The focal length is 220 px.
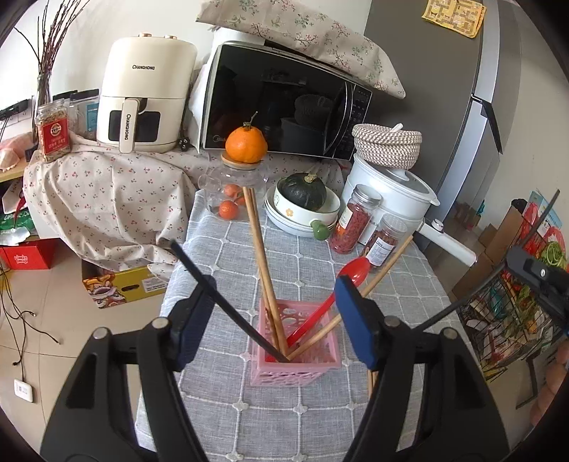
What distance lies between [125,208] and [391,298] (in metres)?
0.619

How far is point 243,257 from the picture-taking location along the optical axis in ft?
1.262

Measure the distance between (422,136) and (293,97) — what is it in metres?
0.451

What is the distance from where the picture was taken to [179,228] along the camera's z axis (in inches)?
20.15

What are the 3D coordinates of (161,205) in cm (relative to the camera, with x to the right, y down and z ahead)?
(-27.4, -4.4, 47.9)

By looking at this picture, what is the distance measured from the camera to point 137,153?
1.353 feet

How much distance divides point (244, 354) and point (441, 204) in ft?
2.193

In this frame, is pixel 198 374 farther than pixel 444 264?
No

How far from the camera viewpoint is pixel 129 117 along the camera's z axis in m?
0.327

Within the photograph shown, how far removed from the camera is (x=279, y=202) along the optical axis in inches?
17.74

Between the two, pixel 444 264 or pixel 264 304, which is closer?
pixel 264 304

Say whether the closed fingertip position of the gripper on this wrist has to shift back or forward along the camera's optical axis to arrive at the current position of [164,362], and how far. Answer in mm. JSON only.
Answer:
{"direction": "back", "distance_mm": 77}

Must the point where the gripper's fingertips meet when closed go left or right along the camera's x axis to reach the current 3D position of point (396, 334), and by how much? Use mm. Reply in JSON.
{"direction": "right", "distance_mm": 46}

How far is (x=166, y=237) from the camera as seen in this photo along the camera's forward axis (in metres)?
0.518

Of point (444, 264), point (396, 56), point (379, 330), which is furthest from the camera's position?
point (444, 264)

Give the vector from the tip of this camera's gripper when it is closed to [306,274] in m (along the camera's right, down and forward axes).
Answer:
(0.056, 0.057, 0.255)

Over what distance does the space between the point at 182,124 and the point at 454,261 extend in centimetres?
173.4

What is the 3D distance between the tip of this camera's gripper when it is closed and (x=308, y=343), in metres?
0.112

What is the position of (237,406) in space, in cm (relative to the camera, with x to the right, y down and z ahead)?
(-4.2, 20.9, 18.2)

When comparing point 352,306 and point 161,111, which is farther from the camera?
point 161,111

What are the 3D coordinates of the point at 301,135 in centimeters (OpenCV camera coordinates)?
(7.0, -23.3, 54.5)

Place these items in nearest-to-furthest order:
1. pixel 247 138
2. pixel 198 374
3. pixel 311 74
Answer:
pixel 198 374 < pixel 247 138 < pixel 311 74

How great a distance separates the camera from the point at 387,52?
56.9 cm

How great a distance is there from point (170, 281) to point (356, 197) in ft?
1.214

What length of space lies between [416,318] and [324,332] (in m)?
0.291

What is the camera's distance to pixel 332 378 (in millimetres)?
233

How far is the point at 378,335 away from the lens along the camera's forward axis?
6.8 centimetres
